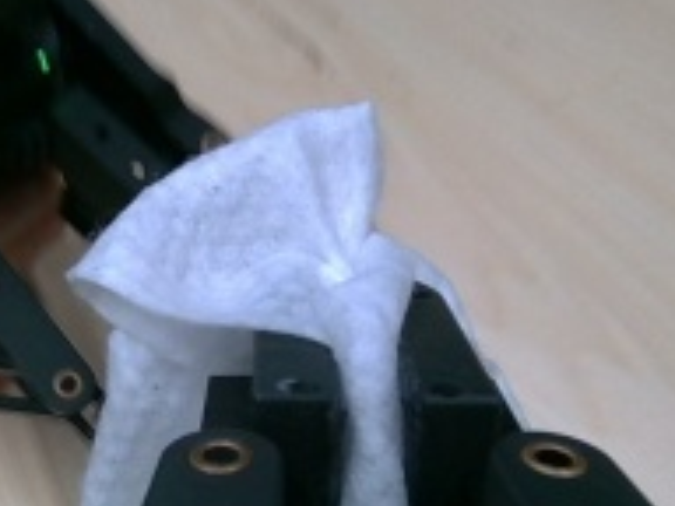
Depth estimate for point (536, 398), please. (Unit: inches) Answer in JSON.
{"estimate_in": 8.4}
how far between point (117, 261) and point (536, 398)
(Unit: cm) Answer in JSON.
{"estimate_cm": 15.2}
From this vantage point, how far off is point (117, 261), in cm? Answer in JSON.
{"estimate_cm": 9.0}
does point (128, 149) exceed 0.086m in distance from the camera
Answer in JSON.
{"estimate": true}
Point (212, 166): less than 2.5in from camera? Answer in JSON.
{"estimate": false}
